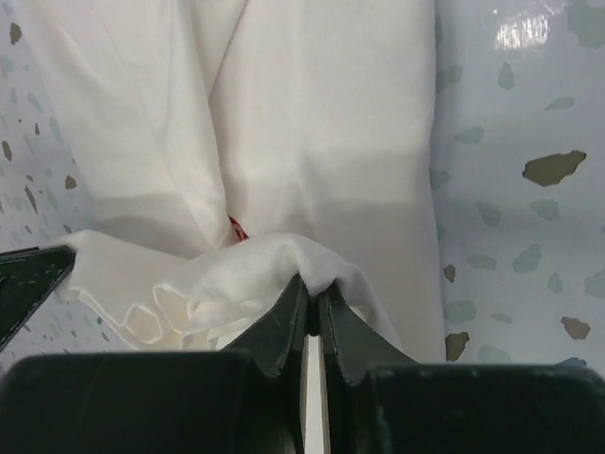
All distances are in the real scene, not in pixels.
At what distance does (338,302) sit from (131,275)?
157 millimetres

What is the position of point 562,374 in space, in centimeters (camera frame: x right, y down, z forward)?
(2.1, 1.2, 3.2)

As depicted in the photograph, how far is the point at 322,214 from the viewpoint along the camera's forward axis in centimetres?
18.8

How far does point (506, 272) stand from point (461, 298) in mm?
23

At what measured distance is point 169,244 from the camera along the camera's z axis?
0.844 ft

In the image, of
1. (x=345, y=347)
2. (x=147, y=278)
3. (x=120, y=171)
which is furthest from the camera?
(x=120, y=171)

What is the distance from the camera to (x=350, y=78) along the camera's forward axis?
162mm

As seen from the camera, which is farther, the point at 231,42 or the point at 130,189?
the point at 130,189

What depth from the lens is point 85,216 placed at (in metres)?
0.328

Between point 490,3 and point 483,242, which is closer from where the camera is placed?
point 490,3

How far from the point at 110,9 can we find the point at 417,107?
180mm

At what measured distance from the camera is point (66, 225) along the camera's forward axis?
351mm

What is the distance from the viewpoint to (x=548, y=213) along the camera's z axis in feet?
0.473

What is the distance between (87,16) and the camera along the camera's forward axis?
233 mm

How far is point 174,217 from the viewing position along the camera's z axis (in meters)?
0.250

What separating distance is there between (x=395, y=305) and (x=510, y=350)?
0.053 meters

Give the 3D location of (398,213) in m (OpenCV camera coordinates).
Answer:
(0.041, -0.006, 0.170)

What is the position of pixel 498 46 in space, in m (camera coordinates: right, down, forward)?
(0.067, -0.062, 0.134)

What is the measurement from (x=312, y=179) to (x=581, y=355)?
135 millimetres

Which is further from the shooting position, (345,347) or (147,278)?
(147,278)

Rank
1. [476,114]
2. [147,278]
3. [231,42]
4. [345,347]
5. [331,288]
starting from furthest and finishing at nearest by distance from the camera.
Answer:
[147,278]
[231,42]
[476,114]
[331,288]
[345,347]

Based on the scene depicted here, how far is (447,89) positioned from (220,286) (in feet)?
0.389

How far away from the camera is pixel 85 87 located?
25.2 cm
